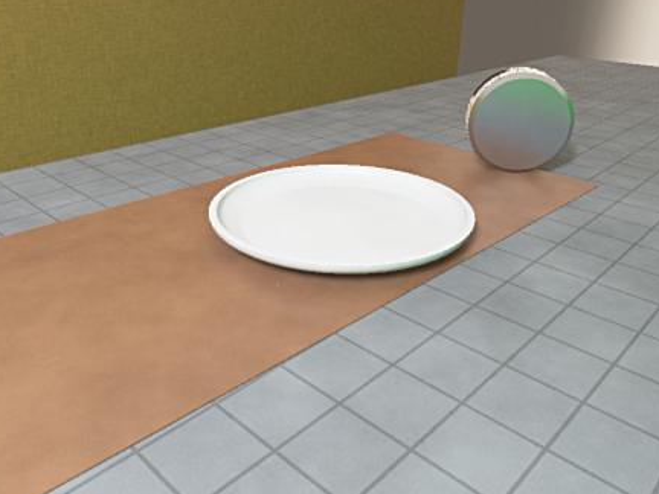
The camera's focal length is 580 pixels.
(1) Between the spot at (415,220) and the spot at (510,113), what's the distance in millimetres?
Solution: 152
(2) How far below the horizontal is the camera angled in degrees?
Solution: 26
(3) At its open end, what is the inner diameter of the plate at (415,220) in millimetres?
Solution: 165
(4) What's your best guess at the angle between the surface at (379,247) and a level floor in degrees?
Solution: 0
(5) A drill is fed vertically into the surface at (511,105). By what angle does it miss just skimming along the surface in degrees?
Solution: 0
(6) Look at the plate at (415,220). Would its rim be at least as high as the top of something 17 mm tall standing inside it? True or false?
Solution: false
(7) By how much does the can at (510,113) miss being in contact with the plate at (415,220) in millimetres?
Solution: 79
